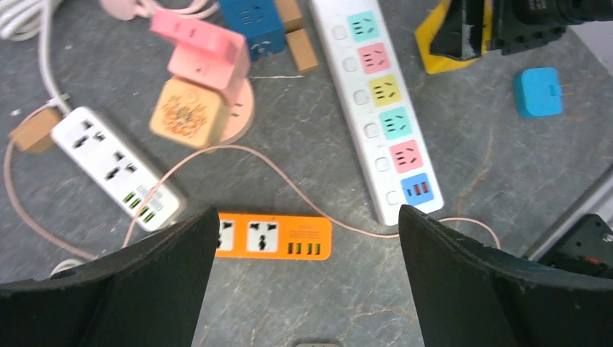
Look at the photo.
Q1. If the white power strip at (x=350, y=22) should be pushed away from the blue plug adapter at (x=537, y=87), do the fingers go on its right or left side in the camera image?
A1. right

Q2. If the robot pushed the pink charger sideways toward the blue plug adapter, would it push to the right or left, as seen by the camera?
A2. right

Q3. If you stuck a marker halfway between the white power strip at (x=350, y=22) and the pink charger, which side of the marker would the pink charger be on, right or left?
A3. left

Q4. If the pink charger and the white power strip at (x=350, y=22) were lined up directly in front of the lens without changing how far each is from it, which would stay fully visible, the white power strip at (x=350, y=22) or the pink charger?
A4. the pink charger

